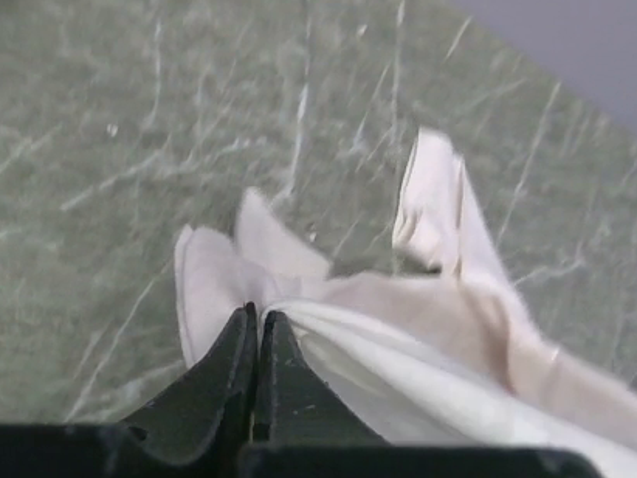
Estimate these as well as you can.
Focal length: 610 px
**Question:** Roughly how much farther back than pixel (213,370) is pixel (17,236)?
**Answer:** approx. 27.5 centimetres

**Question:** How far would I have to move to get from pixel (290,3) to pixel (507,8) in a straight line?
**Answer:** approx. 24.4 centimetres

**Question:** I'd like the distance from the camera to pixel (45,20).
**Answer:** approx. 40.2 centimetres

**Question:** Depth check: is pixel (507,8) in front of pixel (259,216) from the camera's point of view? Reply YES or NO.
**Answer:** NO

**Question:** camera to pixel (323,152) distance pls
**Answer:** approx. 51.7 centimetres

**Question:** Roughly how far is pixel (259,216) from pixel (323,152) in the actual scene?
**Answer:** approx. 8.5 centimetres

